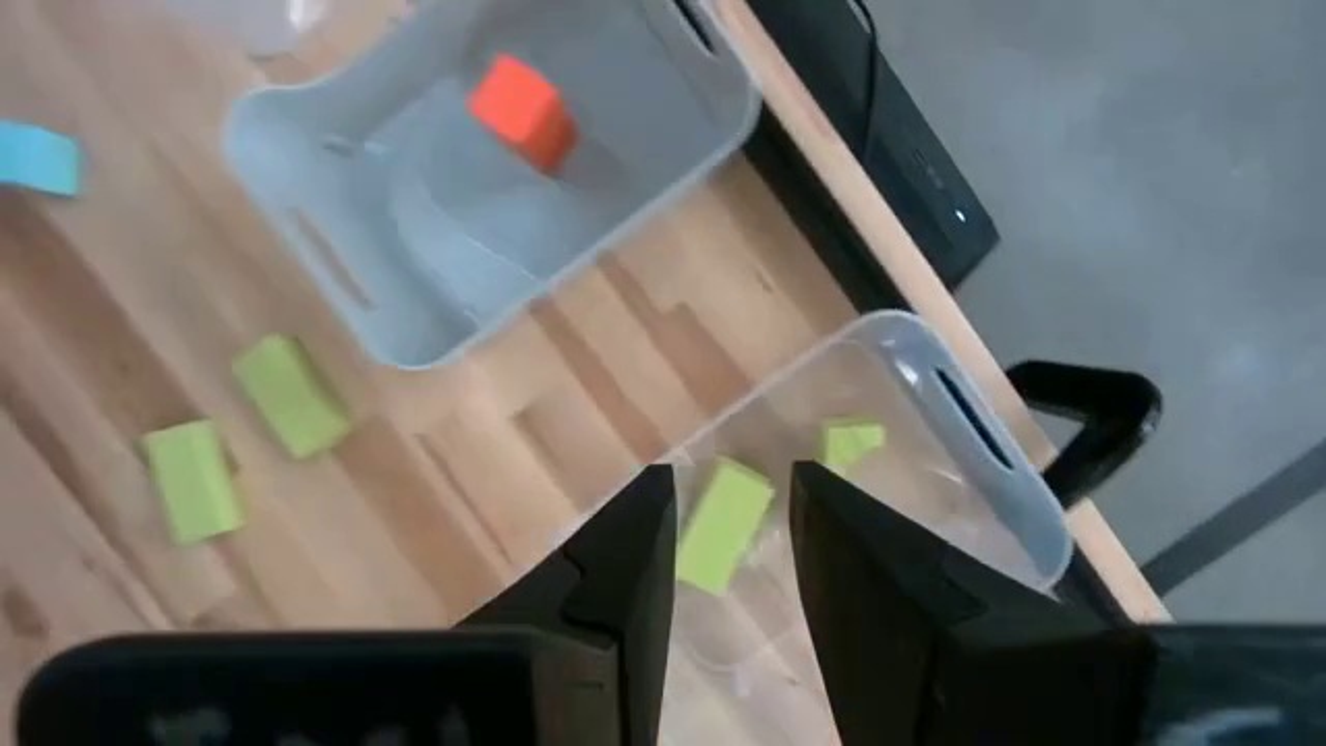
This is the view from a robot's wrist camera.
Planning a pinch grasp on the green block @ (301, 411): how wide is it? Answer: 3.5 centimeters
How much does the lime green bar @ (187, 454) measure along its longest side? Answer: 6.1 centimeters
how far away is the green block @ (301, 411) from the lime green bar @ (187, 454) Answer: 6.6 centimeters
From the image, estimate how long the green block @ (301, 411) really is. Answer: 6.7 centimeters
